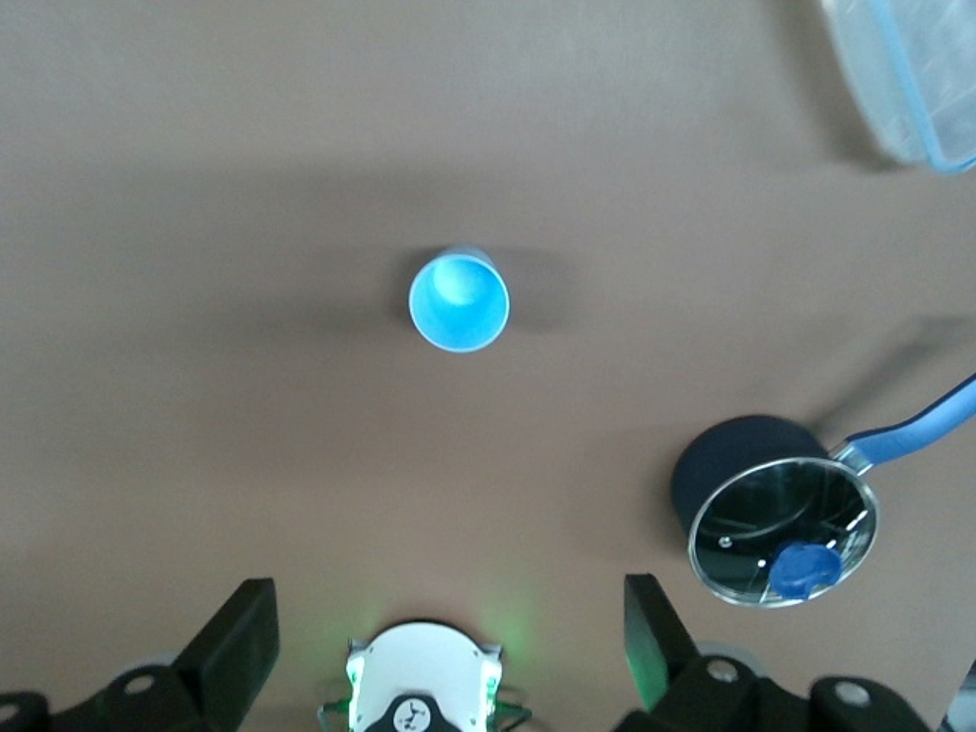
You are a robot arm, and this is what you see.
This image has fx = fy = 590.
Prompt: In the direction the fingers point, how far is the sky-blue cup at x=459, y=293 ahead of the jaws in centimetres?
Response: approximately 37.7 centimeters

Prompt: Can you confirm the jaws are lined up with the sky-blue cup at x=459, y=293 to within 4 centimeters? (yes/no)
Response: no

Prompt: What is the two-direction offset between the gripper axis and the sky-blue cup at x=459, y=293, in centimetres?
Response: 1.4 centimeters to the left and 8.4 centimeters up

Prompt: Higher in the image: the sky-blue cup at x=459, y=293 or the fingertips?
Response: the sky-blue cup at x=459, y=293

